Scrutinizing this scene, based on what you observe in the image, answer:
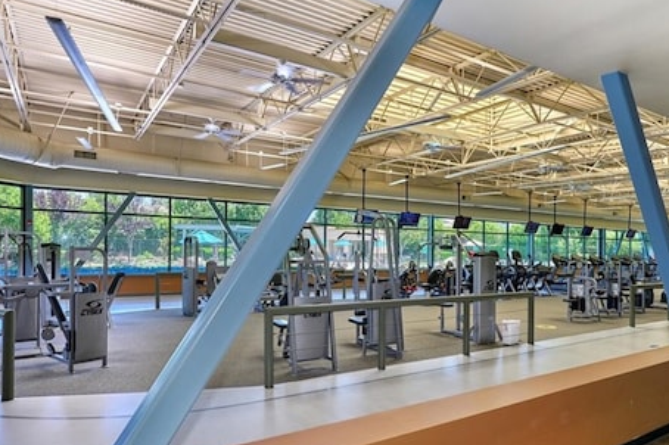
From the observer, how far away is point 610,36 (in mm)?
2811

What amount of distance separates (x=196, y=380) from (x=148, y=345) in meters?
5.06

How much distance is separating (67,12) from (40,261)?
3.14m

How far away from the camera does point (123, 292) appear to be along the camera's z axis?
509 inches

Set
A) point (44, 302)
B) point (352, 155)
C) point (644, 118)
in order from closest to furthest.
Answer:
point (44, 302)
point (644, 118)
point (352, 155)

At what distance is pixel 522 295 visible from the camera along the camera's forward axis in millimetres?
4834

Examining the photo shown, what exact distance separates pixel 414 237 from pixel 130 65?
1354 centimetres

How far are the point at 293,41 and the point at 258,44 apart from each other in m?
1.00

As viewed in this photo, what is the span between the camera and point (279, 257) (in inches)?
72.8

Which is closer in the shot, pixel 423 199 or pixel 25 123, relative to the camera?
pixel 25 123

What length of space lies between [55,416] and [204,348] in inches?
91.2

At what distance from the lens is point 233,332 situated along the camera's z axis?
1705 mm

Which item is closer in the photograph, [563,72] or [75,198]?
[563,72]

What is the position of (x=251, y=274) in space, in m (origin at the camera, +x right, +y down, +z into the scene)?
(-0.32, 0.21, 1.77)

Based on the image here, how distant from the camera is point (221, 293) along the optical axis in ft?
5.69

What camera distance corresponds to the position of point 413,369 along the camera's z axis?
159 inches

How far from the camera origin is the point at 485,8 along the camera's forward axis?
255 cm

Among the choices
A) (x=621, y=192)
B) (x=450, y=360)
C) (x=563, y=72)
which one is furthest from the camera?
(x=621, y=192)

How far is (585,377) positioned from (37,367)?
5.28 m

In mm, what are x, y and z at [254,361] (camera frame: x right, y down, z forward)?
(-881, 1555, 4985)

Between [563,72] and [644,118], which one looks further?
[644,118]

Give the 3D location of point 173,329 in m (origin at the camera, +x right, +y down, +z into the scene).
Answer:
(-2.60, 1.75, 7.39)

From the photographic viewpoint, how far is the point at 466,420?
216 cm
